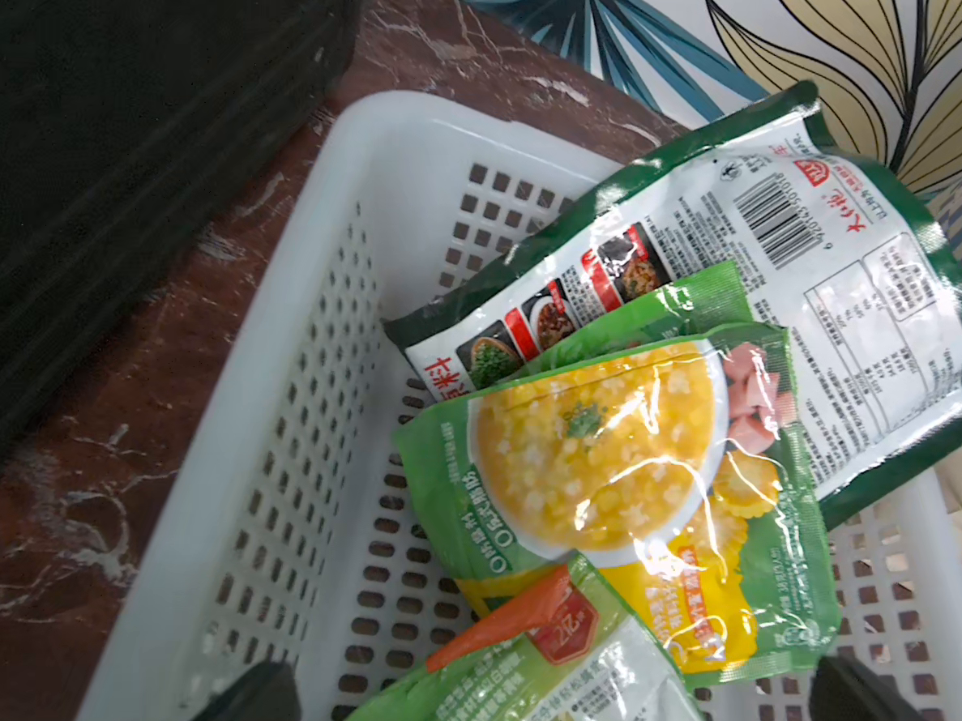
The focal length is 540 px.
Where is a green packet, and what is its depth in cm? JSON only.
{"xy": [638, 457], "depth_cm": 20.6}
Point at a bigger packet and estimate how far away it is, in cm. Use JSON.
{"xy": [751, 194], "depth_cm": 22.0}
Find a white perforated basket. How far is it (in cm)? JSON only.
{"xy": [292, 568], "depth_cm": 17.7}
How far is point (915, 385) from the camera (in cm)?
20.8
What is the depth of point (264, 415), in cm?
14.5
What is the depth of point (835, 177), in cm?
21.0
